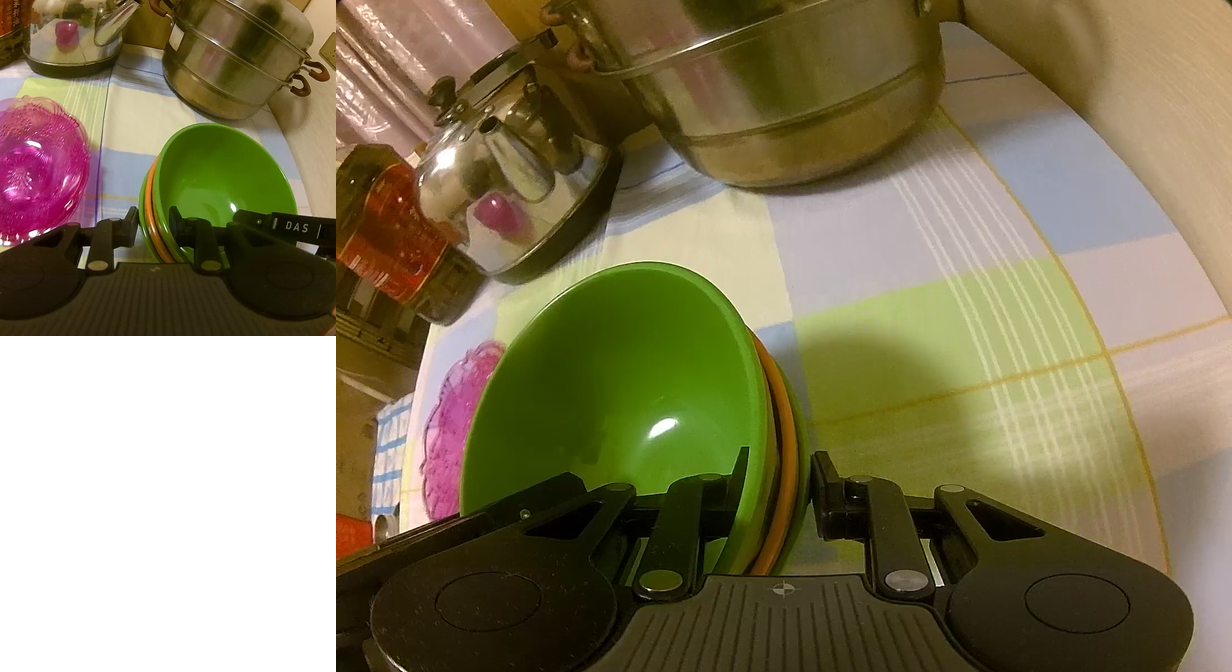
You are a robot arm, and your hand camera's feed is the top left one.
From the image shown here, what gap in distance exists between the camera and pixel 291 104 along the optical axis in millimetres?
456

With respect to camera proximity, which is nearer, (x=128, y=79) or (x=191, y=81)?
(x=191, y=81)

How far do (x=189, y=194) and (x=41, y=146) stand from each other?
19.7 cm

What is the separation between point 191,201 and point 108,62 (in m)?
0.323

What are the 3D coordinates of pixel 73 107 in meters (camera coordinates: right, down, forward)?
(-0.158, -0.103, 0.286)

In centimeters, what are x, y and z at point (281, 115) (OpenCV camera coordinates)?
(34.8, -15.3, 49.3)

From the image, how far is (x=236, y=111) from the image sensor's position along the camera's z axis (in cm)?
34.9

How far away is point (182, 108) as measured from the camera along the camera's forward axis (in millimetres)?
368

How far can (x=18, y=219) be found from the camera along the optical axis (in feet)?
0.529

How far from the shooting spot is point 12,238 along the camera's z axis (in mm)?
141

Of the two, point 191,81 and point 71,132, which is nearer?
point 71,132

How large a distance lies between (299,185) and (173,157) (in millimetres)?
404

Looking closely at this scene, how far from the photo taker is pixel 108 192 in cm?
24.2

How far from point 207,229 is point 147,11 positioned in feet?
1.641

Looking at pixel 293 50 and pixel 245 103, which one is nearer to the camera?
pixel 293 50

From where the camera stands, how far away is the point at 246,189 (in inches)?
8.04

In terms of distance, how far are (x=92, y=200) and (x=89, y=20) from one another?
0.948 feet

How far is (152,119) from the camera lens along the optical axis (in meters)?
0.328

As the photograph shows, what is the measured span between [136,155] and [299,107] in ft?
1.534

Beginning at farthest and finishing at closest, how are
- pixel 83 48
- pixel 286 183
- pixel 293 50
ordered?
1. pixel 83 48
2. pixel 293 50
3. pixel 286 183

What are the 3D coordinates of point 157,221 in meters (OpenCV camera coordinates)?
(-0.006, 0.033, 0.113)

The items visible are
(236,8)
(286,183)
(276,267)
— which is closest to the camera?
(276,267)

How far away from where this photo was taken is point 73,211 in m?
0.184
